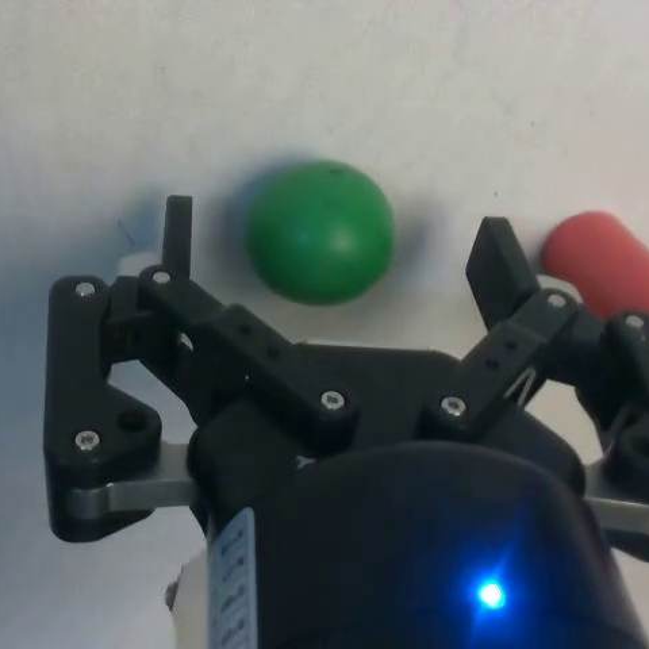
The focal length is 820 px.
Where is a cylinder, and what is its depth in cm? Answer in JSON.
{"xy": [605, 261], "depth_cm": 25.9}
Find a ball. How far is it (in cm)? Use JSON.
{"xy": [321, 230], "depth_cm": 22.6}
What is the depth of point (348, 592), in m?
0.103
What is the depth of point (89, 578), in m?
0.359
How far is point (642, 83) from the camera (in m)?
0.252
